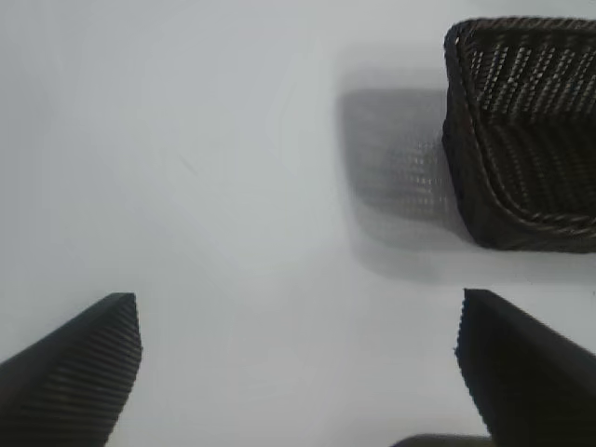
Input: How far are the basket at <521, 140> and the spot at pixel <446, 399> from each other in cm?
Output: 25.7 cm
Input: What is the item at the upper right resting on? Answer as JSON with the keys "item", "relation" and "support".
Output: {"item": "dark woven basket", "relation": "on", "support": "white surface"}
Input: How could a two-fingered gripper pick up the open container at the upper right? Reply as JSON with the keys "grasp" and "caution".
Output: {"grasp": "pinch one side wall at the rim, with one finger inside and one outside", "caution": "grip gently and lift it level so the wall doesn't bend and anything inside doesn't spill"}
Input: Can you tell me which is farther away, the spot at pixel <418, 365> or the basket at <521, 140>?
Output: the basket at <521, 140>
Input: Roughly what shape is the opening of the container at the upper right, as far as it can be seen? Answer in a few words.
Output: Rectangular with rounded corners
